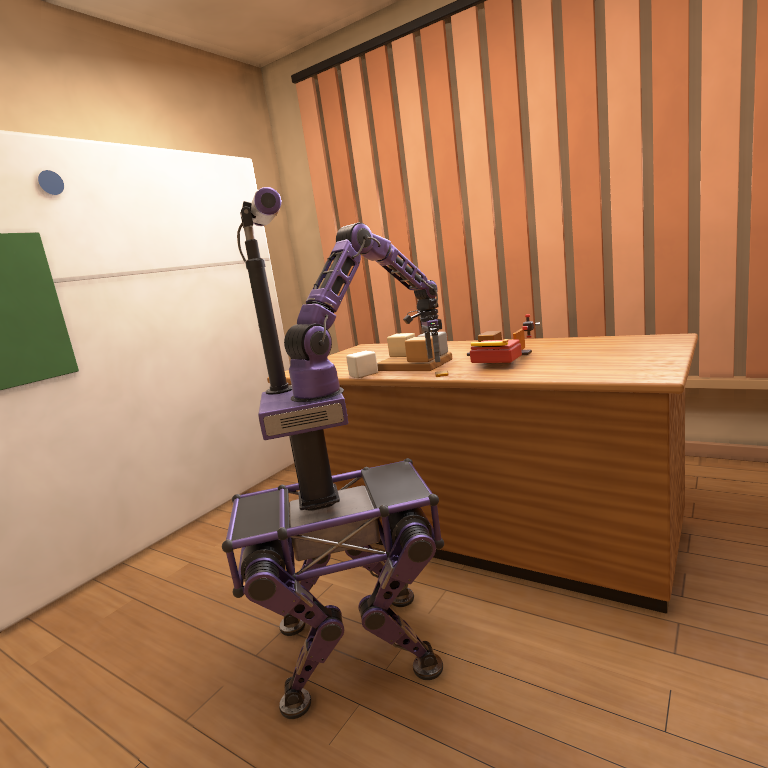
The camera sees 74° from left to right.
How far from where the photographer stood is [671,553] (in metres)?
1.613

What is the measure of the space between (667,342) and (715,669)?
3.499 feet

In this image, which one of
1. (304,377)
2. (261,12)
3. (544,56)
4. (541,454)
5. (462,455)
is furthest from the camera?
(261,12)

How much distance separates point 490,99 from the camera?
2.834m

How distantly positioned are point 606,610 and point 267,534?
1167 mm

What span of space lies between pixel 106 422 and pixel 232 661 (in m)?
1.273

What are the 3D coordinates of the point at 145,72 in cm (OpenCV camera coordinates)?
(-138.1, -180.4, 292.0)

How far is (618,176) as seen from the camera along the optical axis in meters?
2.513

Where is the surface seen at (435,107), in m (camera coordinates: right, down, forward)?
(0.298, -1.601, 2.920)

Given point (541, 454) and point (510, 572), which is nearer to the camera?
point (541, 454)

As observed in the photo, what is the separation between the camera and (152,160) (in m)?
2.524

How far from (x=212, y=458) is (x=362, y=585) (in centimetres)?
127.6

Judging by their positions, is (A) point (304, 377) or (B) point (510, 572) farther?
(B) point (510, 572)

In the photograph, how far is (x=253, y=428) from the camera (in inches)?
121.81

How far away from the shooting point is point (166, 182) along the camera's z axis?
8.492 ft

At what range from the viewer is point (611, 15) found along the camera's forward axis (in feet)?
7.721

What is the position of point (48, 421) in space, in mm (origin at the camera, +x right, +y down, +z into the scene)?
(-1436, 160, 2158)

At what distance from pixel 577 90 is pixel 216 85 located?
2278 millimetres

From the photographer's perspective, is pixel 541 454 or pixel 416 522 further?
pixel 541 454

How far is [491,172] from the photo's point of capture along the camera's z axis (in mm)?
2939

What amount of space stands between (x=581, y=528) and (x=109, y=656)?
1.732 m

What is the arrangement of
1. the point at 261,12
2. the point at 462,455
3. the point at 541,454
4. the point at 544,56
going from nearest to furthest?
the point at 541,454 < the point at 462,455 < the point at 544,56 < the point at 261,12

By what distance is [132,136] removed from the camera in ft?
9.397
